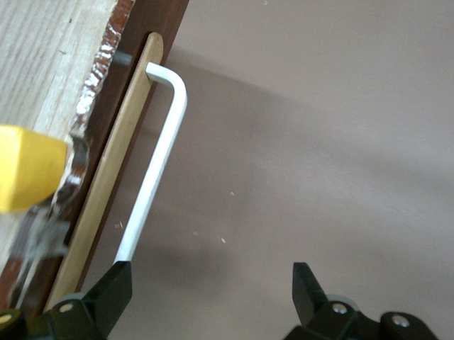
State whether the yellow block appears left or right of the gripper.
Left
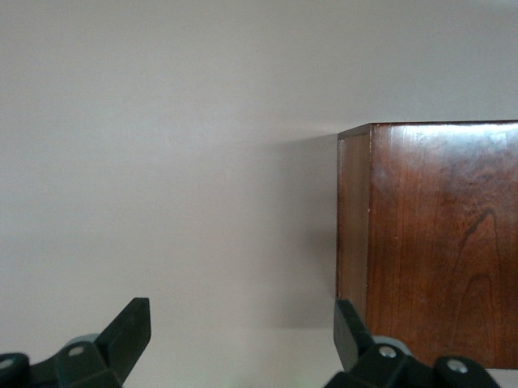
State whether the block appears left or right of the gripper.
Right
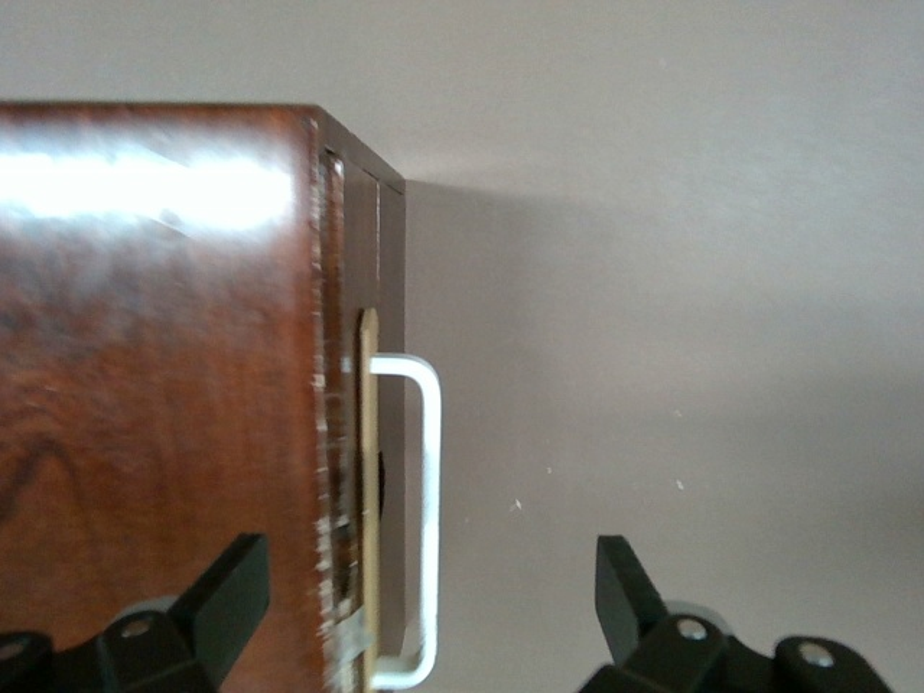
State whether the handle appears left or right of the gripper.
Left
